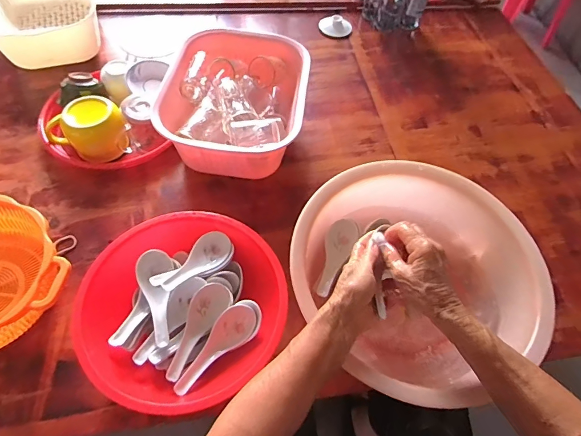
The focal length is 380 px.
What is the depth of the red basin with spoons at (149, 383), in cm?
49.7
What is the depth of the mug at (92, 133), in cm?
64.4
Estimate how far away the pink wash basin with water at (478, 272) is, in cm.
52.4
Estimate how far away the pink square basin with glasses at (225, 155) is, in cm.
67.2
